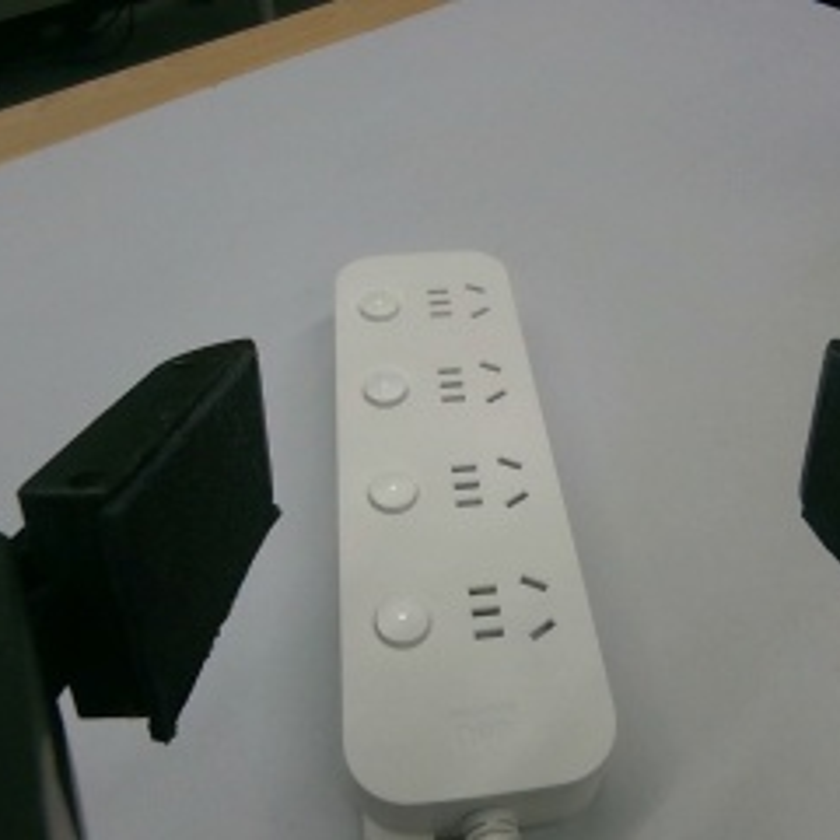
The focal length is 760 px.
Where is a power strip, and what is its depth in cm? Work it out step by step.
Pixel: (463, 526)
Edge pixels: (341, 548), (572, 544)
Size in pixels = √((572 − 341)² + (548 − 544)²) = 231 px
Physical size ≈ 6.6 cm
Depth = focal length × physical size ÷ size in pixels = 760 × 6.6 ÷ 231 = 21.7 cm
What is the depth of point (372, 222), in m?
0.372
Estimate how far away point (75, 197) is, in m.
0.381
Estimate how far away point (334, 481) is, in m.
0.270
